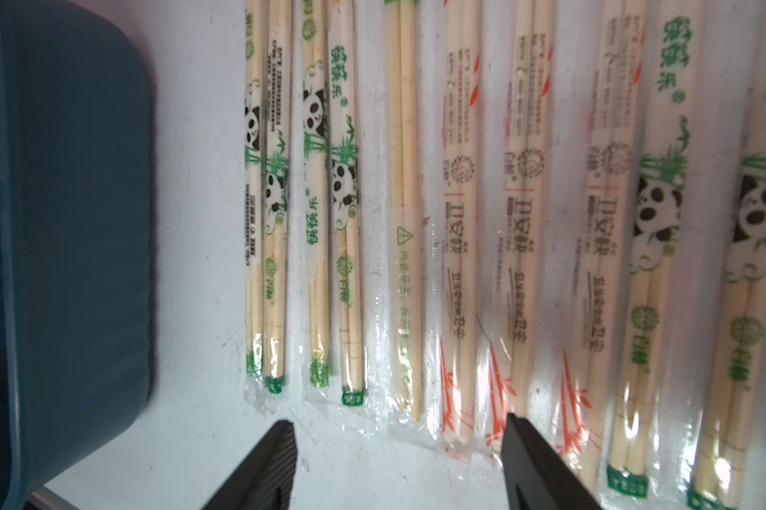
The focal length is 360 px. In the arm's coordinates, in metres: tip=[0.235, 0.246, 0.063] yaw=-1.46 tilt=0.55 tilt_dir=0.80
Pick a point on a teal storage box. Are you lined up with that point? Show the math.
Teal storage box: at (26, 76)
Where the gripper would land: (454, 370)
Error right in the image ≈ -0.154 m
Error up in the image ≈ 0.103 m
Image right, in the arm's axes = (cos(yaw), sin(yaw)) = (cos(-1.46), sin(-1.46)) = (0.111, -0.994)
Image up, in the arm's axes = (-sin(yaw), cos(yaw)) = (0.994, 0.111)
Move = error right × image right + error up × image up = -0.154 × (0.111, -0.994) + 0.103 × (0.994, 0.111) = (0.085, 0.165) m
Target = tip + move = (0.235, 0.246) + (0.085, 0.165) = (0.320, 0.411) m
Distance to move = √(0.085² + 0.165²) = 0.186 m
Lined up (within 0.02 m)? 0.186 ≥ 0.02, so no
